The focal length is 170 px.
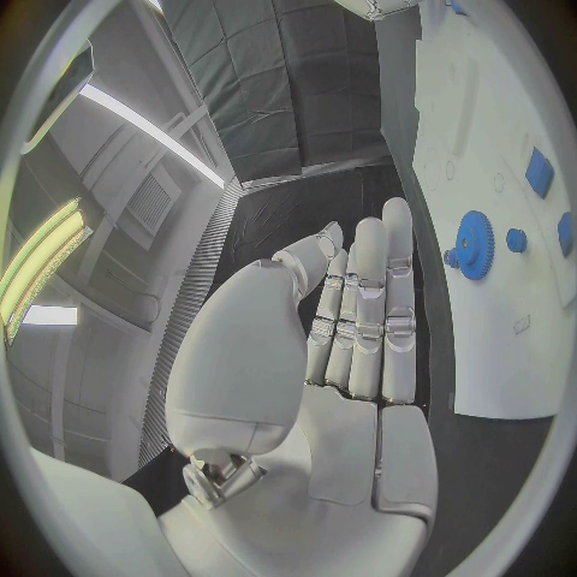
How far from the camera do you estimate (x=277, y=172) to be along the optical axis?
123.1cm

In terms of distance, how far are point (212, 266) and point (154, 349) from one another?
833mm

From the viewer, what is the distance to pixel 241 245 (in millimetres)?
1147

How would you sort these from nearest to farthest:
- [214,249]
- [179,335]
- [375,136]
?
1. [375,136]
2. [179,335]
3. [214,249]

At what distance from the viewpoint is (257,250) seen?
3.463ft

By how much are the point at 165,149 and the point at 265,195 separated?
1140 millimetres

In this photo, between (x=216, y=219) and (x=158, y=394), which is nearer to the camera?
(x=158, y=394)

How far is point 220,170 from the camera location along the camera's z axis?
7.249 feet

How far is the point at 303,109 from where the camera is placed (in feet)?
2.649

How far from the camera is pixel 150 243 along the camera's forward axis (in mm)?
1451

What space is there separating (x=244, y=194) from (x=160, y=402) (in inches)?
64.67

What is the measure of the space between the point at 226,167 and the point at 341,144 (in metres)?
1.939

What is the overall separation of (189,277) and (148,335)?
662mm

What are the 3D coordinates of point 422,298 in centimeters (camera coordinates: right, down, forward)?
(60.4, 3.5, 60.7)

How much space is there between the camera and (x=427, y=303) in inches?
9.36

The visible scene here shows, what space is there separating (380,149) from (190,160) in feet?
5.694

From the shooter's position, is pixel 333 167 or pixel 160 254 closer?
pixel 333 167

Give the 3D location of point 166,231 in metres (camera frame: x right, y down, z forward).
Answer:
(-1.536, -0.572, 1.619)

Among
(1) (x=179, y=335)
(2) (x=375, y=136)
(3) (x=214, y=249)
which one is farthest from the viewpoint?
(3) (x=214, y=249)

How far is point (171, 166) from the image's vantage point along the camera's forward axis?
1.578 metres

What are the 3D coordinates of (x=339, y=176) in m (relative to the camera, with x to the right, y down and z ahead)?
(0.347, -0.650, 1.034)

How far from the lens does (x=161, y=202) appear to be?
4.951 feet
